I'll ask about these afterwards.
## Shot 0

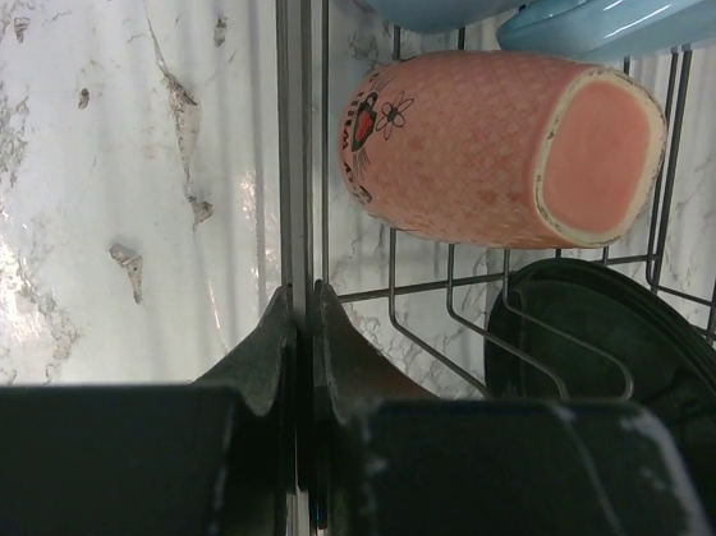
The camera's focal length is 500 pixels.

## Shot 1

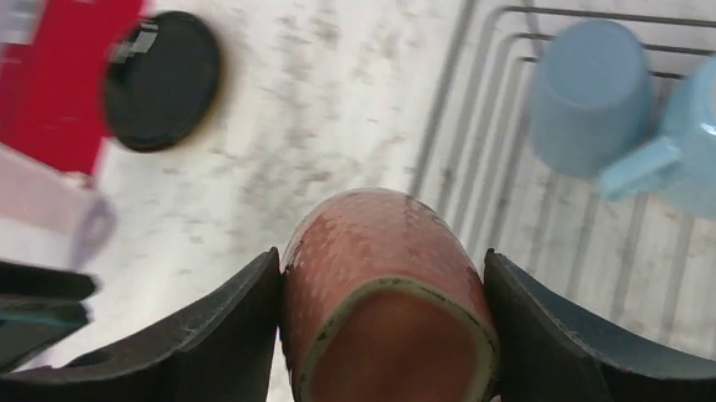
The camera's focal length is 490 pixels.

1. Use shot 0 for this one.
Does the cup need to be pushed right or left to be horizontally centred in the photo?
left
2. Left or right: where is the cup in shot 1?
right
